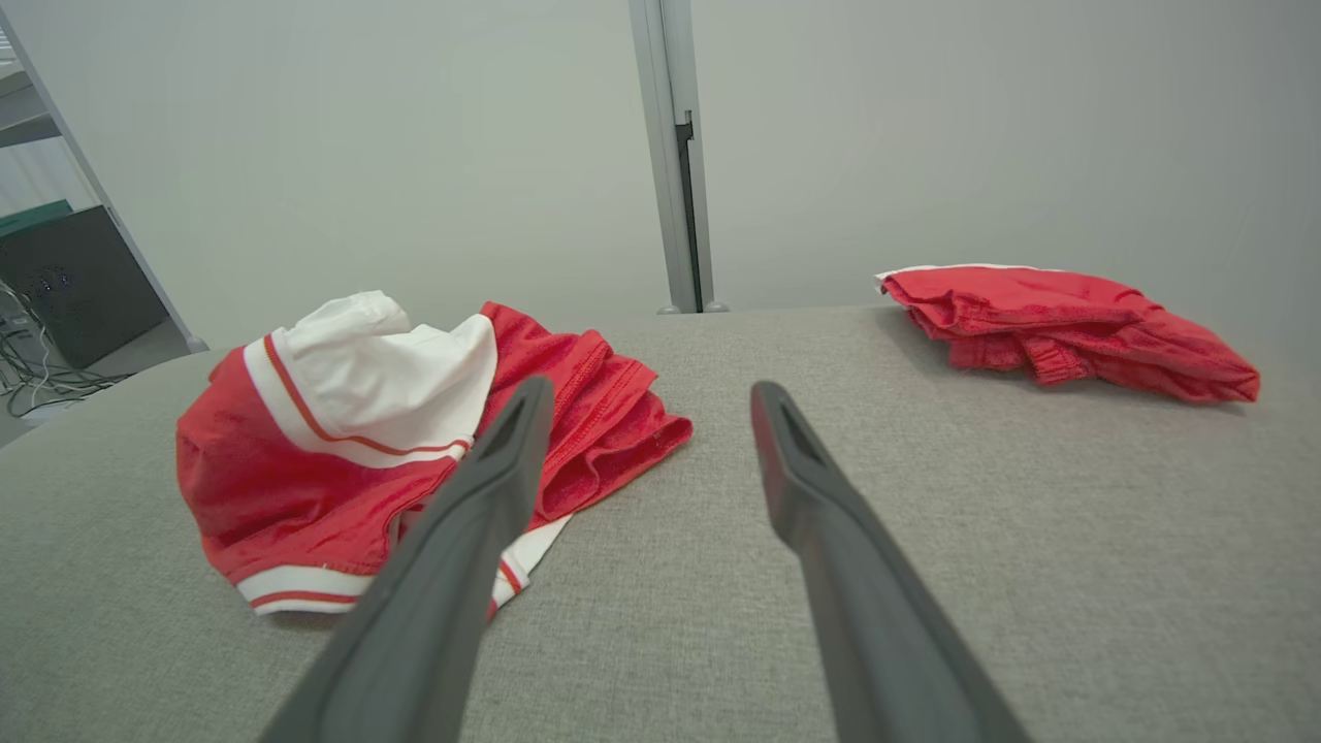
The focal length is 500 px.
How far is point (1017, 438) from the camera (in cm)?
24.7
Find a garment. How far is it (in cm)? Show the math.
Location: (336, 416)
Endpoints: (178, 460), (687, 436)
Size in the image = sqrt((687 - 178)^2 + (460 - 436)^2) = 510 px
Real size: about 21.7 cm
Depth = focal length * real size / size in the image = 500 * 21.7 / 510 = 21.3 cm
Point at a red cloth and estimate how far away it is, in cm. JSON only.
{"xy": [616, 434], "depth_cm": 25.7}
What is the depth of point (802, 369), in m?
0.324
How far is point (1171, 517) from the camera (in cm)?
19.7
